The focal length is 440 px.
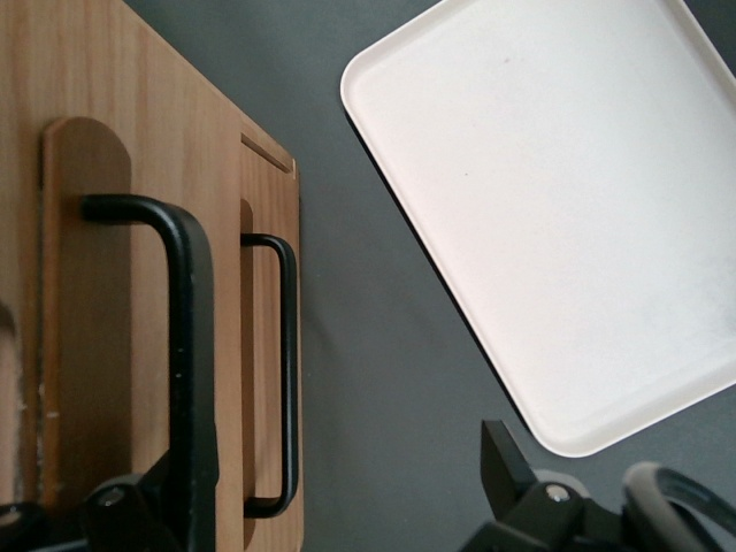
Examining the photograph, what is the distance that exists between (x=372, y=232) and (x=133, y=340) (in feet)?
0.832

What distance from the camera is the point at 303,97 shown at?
39.0 cm

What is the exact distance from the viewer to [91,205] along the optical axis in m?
0.130

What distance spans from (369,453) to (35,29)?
0.354 meters

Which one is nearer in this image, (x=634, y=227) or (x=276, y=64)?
(x=634, y=227)

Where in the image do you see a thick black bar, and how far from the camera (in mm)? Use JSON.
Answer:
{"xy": [189, 344], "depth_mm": 117}

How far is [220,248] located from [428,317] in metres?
0.203

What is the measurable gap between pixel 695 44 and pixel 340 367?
15.23 inches

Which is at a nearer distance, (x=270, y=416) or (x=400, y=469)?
(x=270, y=416)

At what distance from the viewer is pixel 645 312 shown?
1.155 feet

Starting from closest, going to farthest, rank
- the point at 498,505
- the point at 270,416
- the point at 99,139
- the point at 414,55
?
the point at 498,505 → the point at 99,139 → the point at 270,416 → the point at 414,55

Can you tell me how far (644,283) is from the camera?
1.156 feet

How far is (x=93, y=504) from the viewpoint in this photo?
96 mm

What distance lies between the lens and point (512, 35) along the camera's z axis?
36.6 cm

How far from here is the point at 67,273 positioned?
0.124 m

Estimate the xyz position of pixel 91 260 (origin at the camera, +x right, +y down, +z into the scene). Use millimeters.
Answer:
(-86, -5, 133)

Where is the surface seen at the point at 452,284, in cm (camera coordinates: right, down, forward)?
(6.5, 0.7, 36.9)

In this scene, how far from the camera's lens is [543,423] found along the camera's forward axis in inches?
14.23
